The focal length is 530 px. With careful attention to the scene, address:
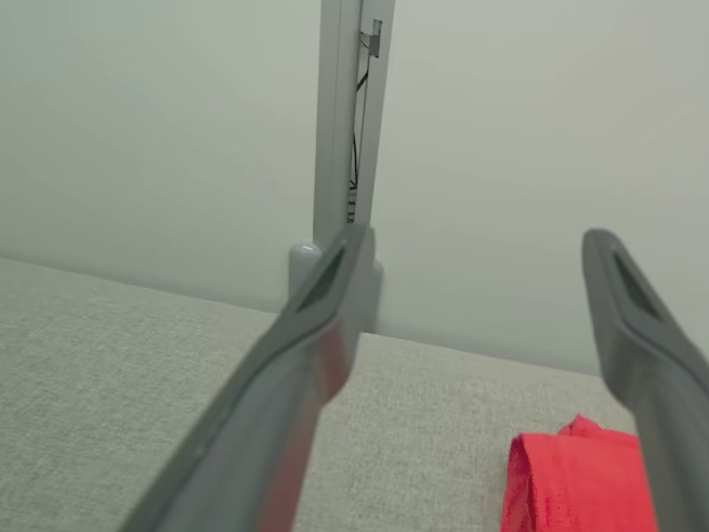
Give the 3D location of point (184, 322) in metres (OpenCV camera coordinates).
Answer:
(-0.100, 0.033, 0.359)

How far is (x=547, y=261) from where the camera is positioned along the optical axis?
56.4 centimetres

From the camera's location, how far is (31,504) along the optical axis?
9.72 inches

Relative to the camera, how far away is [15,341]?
12.97 inches

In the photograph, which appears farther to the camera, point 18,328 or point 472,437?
point 18,328

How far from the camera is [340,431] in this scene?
0.929 feet

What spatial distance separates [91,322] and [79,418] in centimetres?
7.9

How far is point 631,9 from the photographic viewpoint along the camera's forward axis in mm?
399

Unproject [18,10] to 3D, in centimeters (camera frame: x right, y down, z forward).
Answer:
(-33.2, -25.7, 58.3)

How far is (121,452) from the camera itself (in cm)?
26.9

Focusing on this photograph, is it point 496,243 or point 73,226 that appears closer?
point 496,243

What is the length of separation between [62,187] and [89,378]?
465 millimetres

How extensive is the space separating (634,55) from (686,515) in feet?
1.544

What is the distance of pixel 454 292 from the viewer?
2.050 ft

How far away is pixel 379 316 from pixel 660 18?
1.493ft

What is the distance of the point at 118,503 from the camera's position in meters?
0.248

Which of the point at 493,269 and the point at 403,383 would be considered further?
the point at 493,269

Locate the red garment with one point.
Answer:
(566, 511)
